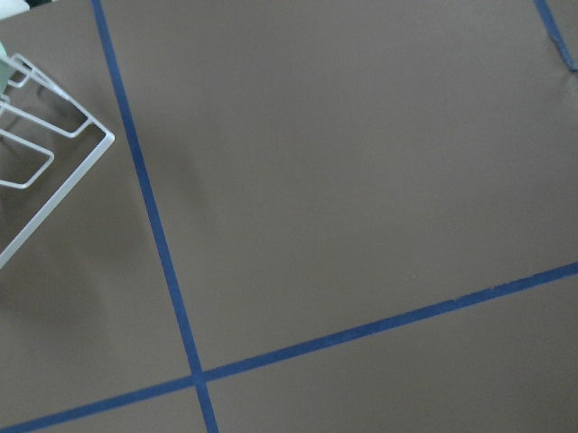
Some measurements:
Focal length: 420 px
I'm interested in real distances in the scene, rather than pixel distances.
Prompt: Based on this photo, what's the distance between the spot at pixel 249,102 and the spot at pixel 187,117? Reply in plain English.
Response: Straight line: 6.0 centimetres.

Prompt: Along the viewing direction, how far away is the spot at pixel 225,251? Reply in plain English.
Response: Estimated at 37.9 centimetres.

Prompt: What depth would a depth sensor at the camera report for the spot at pixel 472,263? Reply in plain English.
Response: It's about 36.2 centimetres away.

